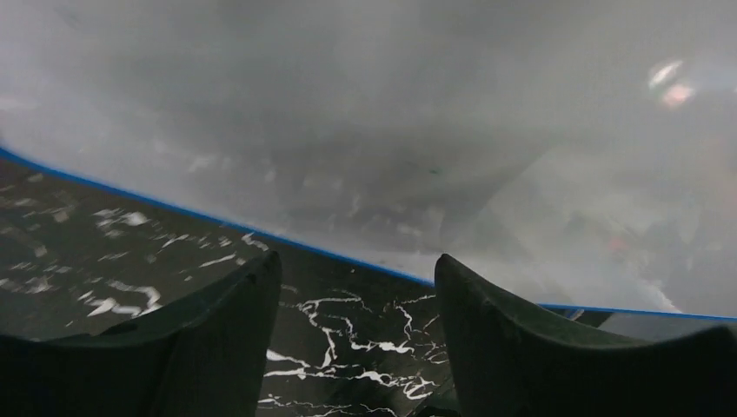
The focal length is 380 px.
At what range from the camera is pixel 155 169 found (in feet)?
0.535

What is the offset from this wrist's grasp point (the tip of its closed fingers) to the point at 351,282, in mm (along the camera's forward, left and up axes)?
(88, 4, -27)

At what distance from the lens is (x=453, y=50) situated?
6.92 inches

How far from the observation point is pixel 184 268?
19.5cm

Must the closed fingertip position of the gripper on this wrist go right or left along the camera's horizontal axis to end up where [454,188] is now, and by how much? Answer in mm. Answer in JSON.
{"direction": "right", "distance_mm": 57}

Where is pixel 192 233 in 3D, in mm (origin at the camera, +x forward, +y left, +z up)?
(185, 84, -10)

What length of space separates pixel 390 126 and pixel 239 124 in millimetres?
72

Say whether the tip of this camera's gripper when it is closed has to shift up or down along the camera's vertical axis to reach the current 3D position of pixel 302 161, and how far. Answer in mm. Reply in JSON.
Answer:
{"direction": "up", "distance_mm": 42}

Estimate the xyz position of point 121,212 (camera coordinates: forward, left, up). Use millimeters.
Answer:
(169, 109, 0)

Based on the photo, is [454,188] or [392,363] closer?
[454,188]

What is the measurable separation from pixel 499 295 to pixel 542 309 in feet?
0.037

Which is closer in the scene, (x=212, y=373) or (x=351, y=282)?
(x=212, y=373)

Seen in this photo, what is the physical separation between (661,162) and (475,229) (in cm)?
13.0

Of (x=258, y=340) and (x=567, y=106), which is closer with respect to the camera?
(x=258, y=340)

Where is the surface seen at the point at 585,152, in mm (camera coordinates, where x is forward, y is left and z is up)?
(228, -137, 37)

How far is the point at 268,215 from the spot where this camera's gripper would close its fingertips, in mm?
64

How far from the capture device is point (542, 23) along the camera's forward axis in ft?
0.592

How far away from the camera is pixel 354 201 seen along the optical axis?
204 millimetres

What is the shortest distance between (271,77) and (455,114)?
0.094 metres

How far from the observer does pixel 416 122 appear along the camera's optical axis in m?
0.190

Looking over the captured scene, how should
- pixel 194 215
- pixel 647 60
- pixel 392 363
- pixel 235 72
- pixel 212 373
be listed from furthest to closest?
1. pixel 392 363
2. pixel 647 60
3. pixel 194 215
4. pixel 235 72
5. pixel 212 373

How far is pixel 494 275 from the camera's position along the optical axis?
26.5 cm

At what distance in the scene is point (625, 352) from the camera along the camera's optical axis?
4.3 cm

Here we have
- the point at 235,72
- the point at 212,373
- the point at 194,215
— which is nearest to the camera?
the point at 212,373

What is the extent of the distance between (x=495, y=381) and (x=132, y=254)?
173 mm

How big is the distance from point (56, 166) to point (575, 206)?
28.5 centimetres

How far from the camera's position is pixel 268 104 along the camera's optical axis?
16.3 centimetres
